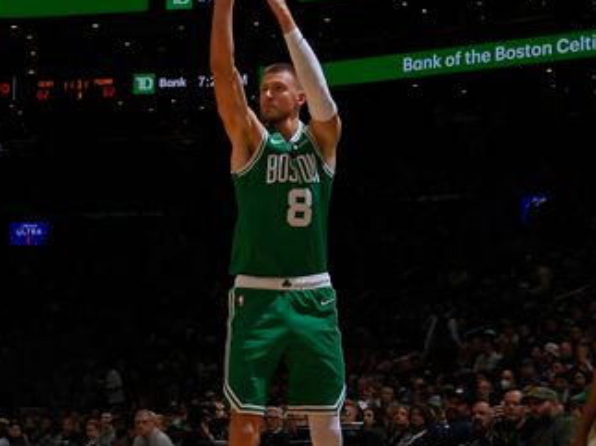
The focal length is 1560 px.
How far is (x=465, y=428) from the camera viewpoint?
11.7 metres

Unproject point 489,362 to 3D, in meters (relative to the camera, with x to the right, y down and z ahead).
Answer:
(2.10, 1.53, 17.19)

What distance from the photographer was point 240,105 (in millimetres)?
6037

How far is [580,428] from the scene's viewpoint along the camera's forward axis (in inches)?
273

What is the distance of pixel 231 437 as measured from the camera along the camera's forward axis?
620 cm

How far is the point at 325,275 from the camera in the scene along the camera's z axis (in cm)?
637

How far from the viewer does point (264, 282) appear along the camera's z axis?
617 cm

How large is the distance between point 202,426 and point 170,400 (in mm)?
7094

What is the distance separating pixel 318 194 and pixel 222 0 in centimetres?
89

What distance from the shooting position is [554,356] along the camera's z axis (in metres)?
14.5

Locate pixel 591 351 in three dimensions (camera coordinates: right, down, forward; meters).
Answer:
(2.57, 1.12, 13.78)

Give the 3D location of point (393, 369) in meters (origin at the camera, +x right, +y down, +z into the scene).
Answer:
(1.16, 1.78, 18.92)

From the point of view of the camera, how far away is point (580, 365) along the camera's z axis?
12903 mm

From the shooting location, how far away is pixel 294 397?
618 centimetres
